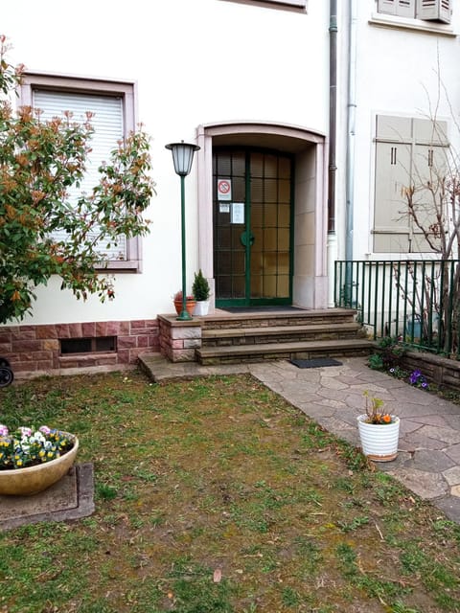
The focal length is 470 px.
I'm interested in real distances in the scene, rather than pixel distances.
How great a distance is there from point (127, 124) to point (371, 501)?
4801 millimetres

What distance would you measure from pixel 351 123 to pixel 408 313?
8.78ft

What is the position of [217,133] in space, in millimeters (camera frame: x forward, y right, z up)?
(5766, -158, 2111)

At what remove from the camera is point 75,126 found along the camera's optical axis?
14.1 feet

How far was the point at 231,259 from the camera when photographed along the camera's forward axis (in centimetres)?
663

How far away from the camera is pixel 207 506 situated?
242cm

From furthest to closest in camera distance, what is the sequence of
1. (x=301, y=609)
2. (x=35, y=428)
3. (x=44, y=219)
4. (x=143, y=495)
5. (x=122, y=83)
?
(x=122, y=83), (x=44, y=219), (x=35, y=428), (x=143, y=495), (x=301, y=609)

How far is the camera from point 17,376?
5.16 metres

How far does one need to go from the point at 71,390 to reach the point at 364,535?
11.0 feet

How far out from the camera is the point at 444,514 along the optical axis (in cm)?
229

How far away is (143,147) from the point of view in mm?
4461

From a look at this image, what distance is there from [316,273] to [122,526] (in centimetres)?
461

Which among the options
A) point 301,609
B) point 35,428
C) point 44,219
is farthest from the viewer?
point 44,219

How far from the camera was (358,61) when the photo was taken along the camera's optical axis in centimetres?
641

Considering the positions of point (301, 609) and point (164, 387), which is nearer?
point (301, 609)

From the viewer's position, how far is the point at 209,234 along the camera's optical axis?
5.79 m

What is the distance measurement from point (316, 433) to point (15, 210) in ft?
8.69

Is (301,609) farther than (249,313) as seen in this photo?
No

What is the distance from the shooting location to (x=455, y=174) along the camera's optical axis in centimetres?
658

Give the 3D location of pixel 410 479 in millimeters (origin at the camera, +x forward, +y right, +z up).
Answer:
(2645, 1011, -968)

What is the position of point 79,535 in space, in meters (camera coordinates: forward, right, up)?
(2.15, -0.69, -1.05)

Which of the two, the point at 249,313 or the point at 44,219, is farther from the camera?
the point at 249,313

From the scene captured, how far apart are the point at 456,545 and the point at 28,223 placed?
332cm
